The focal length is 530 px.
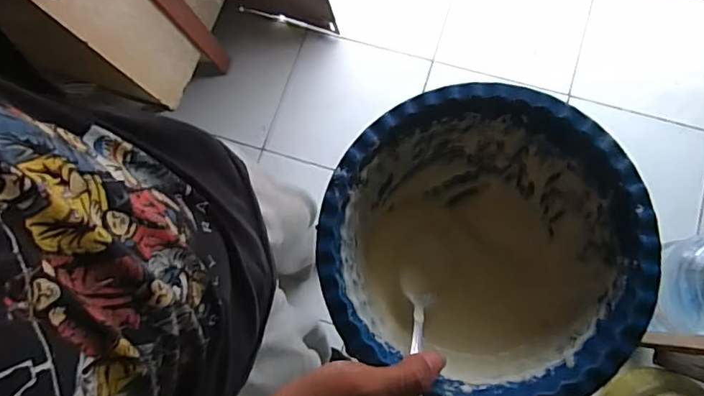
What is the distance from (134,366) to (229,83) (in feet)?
4.55

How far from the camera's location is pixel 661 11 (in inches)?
59.67

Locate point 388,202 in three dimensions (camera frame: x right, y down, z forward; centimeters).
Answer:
(3.3, 0.3, 45.9)

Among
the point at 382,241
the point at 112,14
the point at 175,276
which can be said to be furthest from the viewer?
the point at 112,14

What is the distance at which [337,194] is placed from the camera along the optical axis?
395mm

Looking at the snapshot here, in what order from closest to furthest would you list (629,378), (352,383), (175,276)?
(352,383), (175,276), (629,378)

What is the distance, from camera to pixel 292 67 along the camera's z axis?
1.61m

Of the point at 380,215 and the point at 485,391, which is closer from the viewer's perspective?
the point at 485,391

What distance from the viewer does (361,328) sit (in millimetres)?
381

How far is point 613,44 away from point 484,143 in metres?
1.37

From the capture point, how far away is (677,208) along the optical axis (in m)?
1.34

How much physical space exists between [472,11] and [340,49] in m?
0.42

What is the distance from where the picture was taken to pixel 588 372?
1.136ft

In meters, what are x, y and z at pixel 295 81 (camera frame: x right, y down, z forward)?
(-0.170, -0.357, 1.600)

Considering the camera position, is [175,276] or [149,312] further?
[175,276]

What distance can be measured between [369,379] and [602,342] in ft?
0.52

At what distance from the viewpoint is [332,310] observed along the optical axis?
1.262ft

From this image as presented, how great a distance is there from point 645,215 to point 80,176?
365 millimetres

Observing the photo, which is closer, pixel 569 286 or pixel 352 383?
pixel 352 383

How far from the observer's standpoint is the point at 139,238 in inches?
14.19

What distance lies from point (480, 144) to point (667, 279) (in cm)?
102.3

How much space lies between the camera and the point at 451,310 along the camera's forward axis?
42.8cm

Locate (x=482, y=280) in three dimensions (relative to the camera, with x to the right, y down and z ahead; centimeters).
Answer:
(10.9, 6.7, 43.8)
